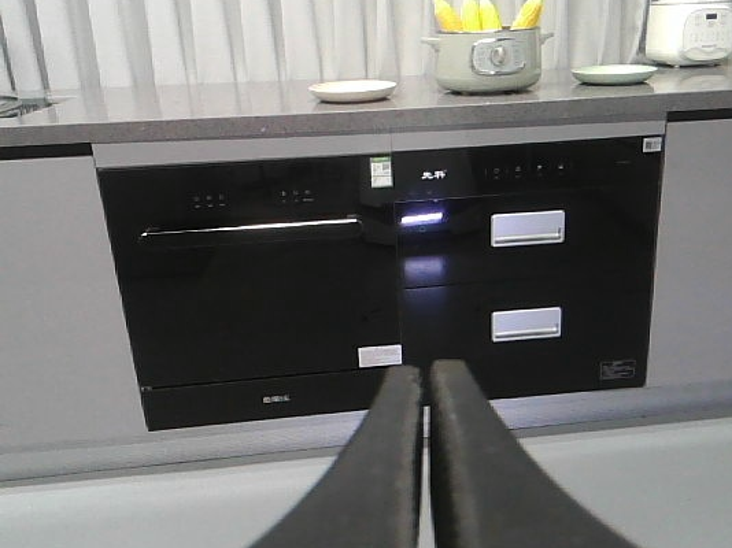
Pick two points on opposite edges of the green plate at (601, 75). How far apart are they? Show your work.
Actual size ≈ 17.7 cm
Opposite edges: (573, 75), (653, 75)
Apparent size = 653 − 573 = 80 px
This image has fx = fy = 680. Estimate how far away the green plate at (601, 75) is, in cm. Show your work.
Distance = focal length × actual size / apparent size = 680 × 17.7 / 80 = 150.4 cm
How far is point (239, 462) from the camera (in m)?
1.627
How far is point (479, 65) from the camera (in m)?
1.453
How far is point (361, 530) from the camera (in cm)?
6.9
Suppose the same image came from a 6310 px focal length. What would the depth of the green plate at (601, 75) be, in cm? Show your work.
Distance = focal length × actual size / apparent size = 6310 × 17.7 / 80 = 1396.1 cm
